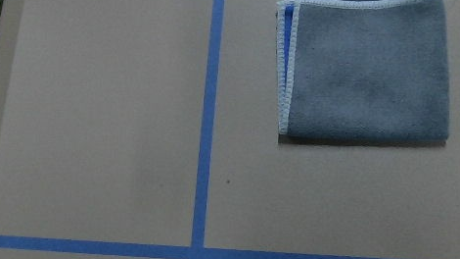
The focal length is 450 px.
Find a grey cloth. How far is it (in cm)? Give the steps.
Pixel: (361, 44)
Edge pixels: (278, 62), (447, 59)
Apparent span = √((447 − 278)² + (62 − 59)²) = 169 px
True span ≈ 12.9 cm
Distance from the camera = focal length × true span / apparent span = 450 × 12.9 / 169 = 34.3 cm
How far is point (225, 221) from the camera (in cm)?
35.2
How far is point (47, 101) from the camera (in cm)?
39.8
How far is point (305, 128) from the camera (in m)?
0.351
